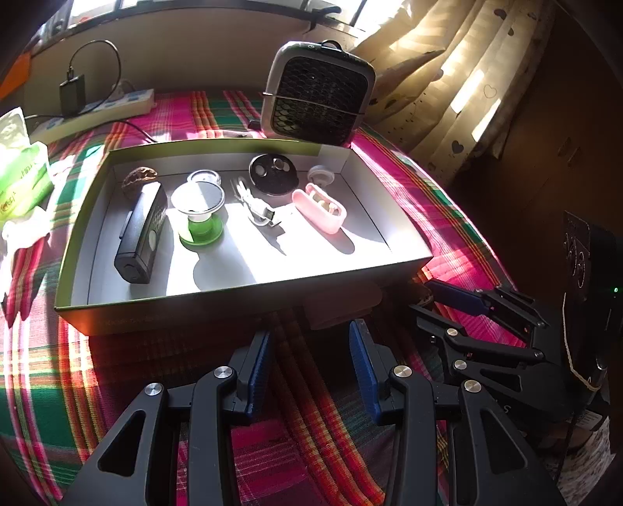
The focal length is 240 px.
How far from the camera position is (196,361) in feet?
0.36

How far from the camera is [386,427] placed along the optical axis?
4.55 inches

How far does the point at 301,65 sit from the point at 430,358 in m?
0.29

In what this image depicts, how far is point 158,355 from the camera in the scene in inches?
4.05

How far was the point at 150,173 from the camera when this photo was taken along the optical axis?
14.3 centimetres

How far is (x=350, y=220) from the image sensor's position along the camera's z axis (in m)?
0.21

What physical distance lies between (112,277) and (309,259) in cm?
13.7

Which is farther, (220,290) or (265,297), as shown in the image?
(265,297)

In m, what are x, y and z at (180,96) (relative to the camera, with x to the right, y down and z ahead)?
(-0.240, -0.309, 0.310)

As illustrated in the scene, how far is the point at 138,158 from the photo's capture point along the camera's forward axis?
0.15 m

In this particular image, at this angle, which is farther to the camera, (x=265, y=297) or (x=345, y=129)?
(x=345, y=129)

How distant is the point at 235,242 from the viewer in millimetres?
160

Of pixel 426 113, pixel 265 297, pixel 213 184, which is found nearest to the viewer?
pixel 265 297

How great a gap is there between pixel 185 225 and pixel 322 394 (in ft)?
0.47

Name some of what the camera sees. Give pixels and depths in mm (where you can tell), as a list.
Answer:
- black disc [273, 171]: 193 mm
- green-footed cup [201, 212]: 126 mm
- pink case [319, 208]: 185 mm
- open cardboard box [249, 296]: 112 mm
- walnut [139, 177]: 134 mm
- white cable [257, 206]

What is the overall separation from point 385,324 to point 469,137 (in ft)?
2.71

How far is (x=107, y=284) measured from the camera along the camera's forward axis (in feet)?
0.36

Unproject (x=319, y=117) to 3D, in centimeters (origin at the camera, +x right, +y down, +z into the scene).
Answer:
(1.0, -16.4, 23.1)
